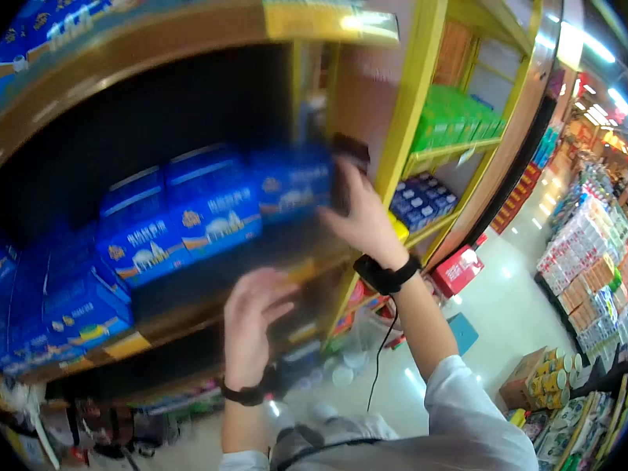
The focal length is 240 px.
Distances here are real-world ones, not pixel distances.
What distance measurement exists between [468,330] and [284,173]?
1518mm

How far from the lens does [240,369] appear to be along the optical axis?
0.246m

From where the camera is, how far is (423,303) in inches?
12.00

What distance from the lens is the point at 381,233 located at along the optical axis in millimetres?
308

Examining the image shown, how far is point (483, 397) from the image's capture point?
0.203m

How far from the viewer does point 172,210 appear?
293 mm

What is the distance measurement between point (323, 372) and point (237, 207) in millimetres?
1129

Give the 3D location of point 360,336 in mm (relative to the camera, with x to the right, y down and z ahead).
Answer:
(267, 584, 1294)

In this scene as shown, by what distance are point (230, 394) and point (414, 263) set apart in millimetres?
299

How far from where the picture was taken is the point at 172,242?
1.046ft

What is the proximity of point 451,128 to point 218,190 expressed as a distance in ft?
1.223

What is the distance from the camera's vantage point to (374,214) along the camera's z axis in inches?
12.33

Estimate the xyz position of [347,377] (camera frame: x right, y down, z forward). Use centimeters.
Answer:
(18.7, 78.8, 116.8)

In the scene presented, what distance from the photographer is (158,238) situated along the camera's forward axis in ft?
0.972

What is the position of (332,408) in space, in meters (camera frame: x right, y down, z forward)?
(0.099, 0.942, 1.070)

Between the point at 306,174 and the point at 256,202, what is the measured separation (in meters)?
0.091

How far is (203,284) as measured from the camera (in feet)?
1.173
